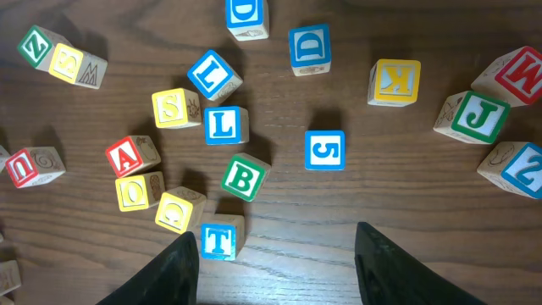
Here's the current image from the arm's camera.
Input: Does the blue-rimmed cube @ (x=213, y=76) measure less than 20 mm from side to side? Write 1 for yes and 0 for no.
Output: 0
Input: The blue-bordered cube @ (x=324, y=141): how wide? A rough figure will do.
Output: 30 mm
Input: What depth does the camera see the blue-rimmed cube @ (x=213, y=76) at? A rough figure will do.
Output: 224 mm
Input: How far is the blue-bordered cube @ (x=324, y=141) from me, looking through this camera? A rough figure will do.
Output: 210 mm
